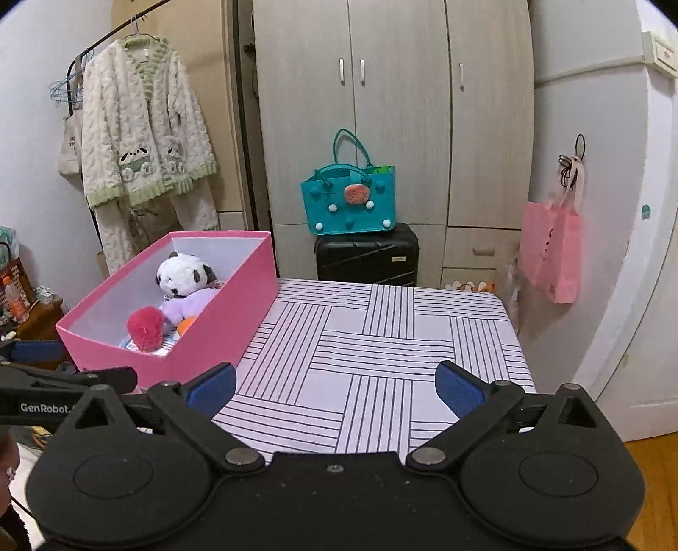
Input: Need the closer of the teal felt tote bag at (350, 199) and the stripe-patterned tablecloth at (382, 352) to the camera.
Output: The stripe-patterned tablecloth.
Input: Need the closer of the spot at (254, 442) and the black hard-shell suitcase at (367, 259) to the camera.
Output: The spot at (254, 442).
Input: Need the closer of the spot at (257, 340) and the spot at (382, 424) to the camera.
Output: The spot at (382, 424).
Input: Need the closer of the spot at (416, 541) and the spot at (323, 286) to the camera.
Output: The spot at (416, 541).
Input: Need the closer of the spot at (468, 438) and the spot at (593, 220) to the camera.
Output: The spot at (468, 438).
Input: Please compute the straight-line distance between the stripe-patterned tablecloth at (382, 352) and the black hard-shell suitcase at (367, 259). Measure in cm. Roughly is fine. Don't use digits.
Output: Sixty-seven centimetres.
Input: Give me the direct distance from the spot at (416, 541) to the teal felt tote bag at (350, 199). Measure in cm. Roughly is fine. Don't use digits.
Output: Ninety-nine centimetres.
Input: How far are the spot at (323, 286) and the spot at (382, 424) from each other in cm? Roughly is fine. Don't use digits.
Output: Twenty-nine centimetres.
